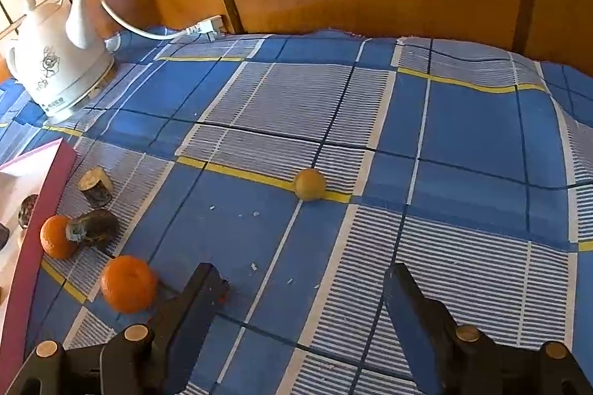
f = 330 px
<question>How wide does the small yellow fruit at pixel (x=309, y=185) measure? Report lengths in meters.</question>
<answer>0.023 m</answer>
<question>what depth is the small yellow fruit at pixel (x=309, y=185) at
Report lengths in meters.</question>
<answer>0.230 m</answer>
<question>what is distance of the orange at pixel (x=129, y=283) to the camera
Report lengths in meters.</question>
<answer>0.188 m</answer>
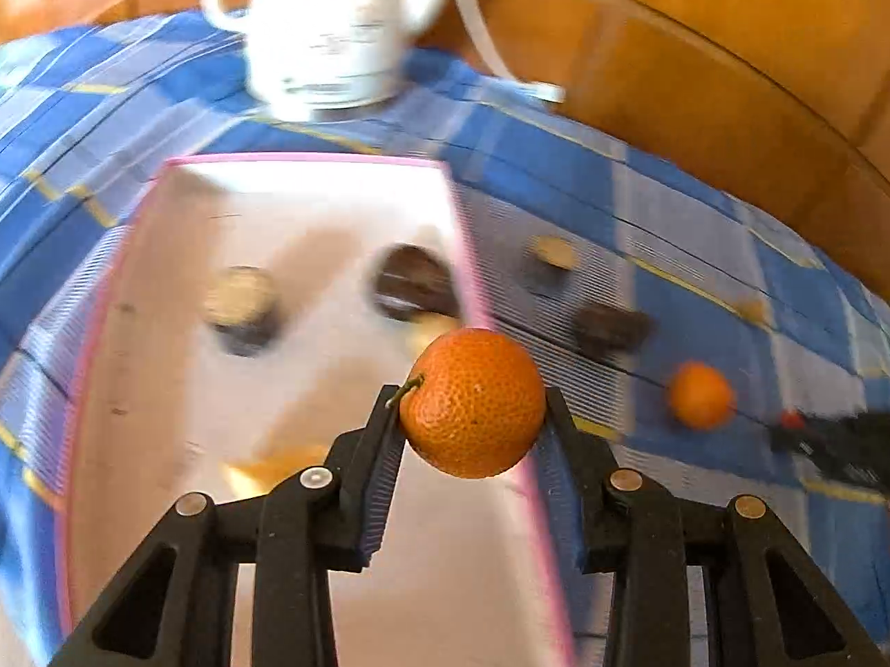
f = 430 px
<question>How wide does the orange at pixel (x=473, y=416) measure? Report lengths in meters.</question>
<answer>0.031 m</answer>
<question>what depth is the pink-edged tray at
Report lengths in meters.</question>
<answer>0.137 m</answer>
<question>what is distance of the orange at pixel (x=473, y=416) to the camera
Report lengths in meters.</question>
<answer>0.092 m</answer>
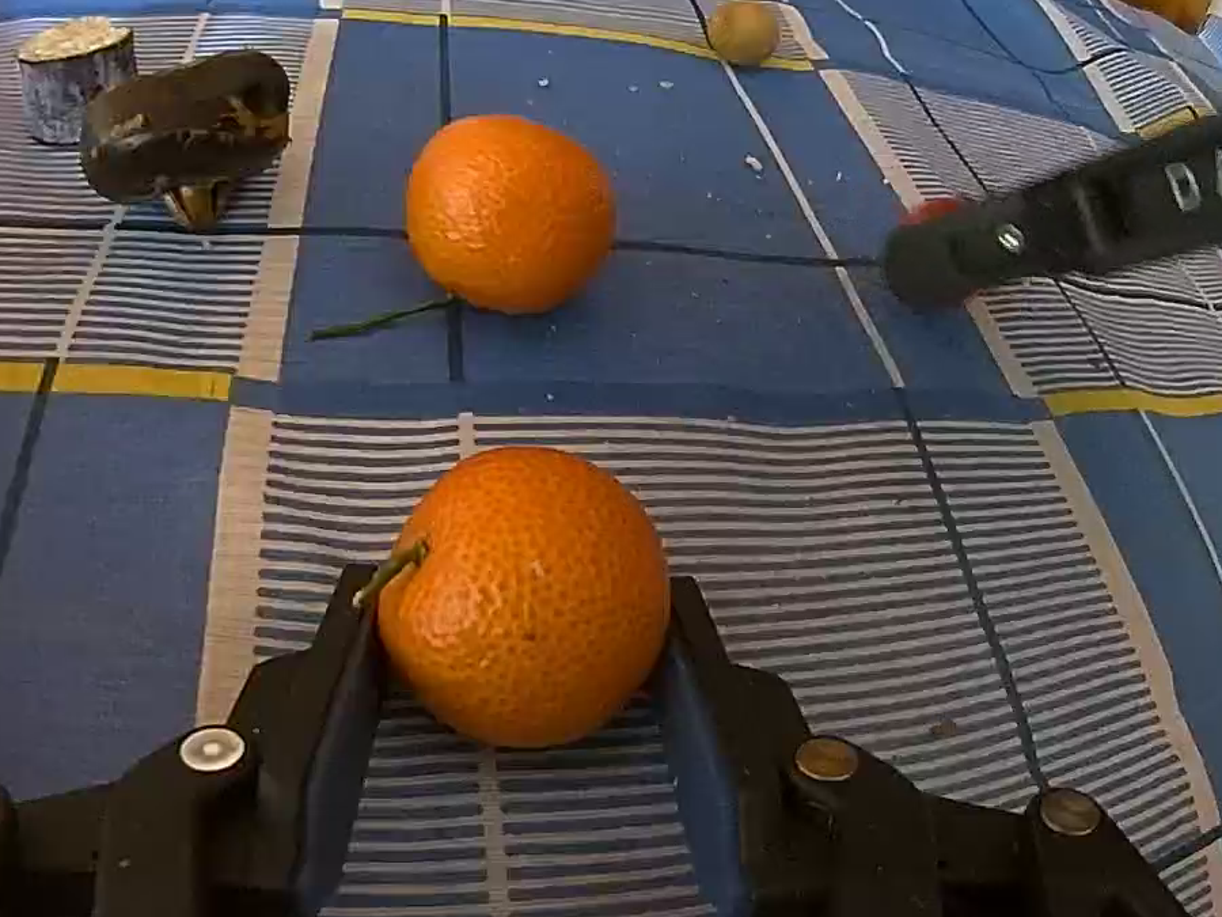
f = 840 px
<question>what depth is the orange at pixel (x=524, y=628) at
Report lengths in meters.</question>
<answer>0.091 m</answer>
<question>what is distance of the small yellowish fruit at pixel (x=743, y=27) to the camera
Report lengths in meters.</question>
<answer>0.253 m</answer>
